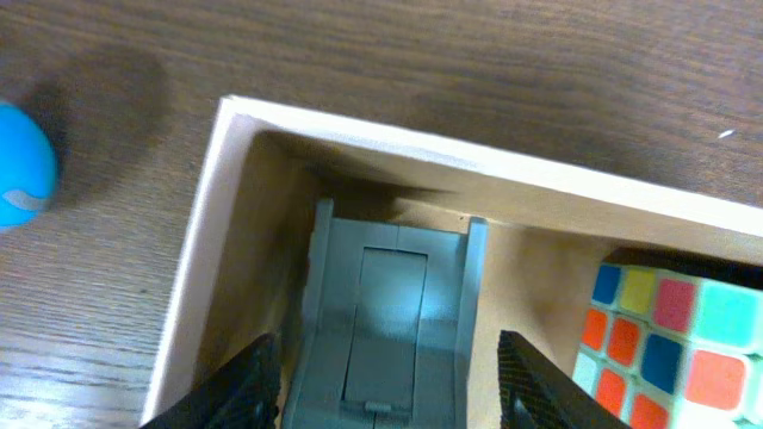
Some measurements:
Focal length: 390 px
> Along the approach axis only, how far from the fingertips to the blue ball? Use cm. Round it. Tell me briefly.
Around 7 centimeters to go.
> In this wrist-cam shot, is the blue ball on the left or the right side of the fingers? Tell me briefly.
Easy: left.
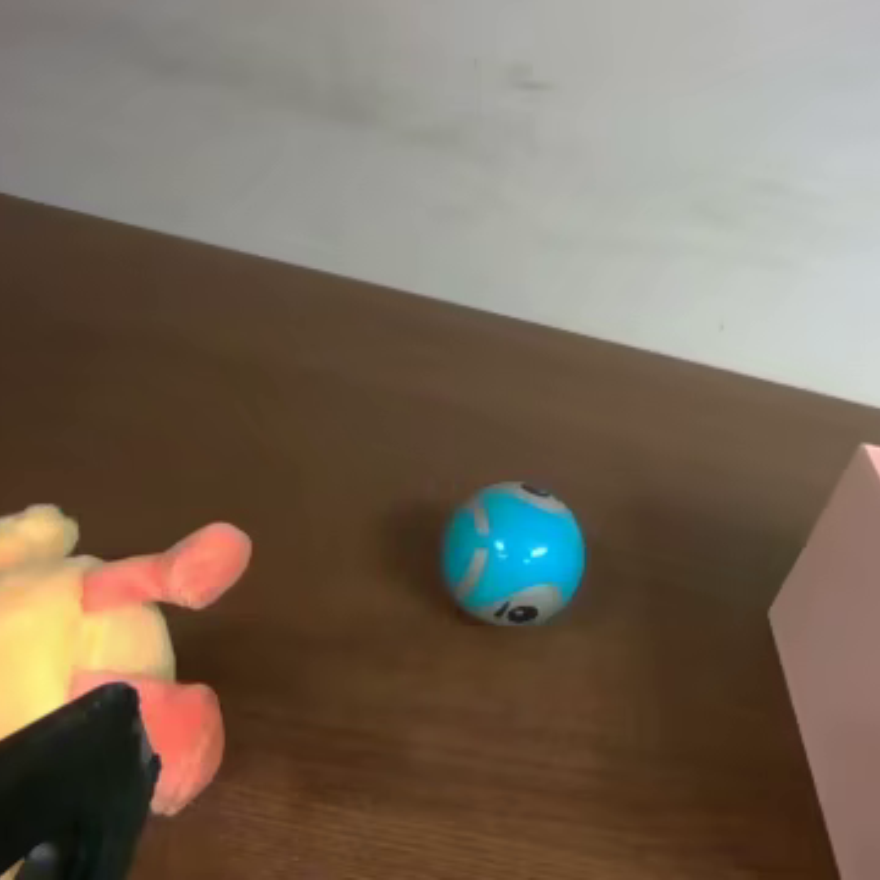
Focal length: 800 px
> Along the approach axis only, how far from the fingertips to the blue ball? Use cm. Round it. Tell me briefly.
Around 19 centimeters to go.
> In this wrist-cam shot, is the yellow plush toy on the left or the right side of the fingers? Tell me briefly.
Easy: left.
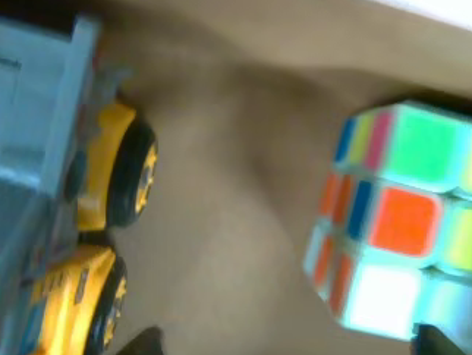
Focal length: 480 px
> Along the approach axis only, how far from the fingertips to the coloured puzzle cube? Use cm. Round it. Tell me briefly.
Around 3 centimeters to go.
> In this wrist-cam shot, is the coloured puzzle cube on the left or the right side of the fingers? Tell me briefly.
Easy: right.
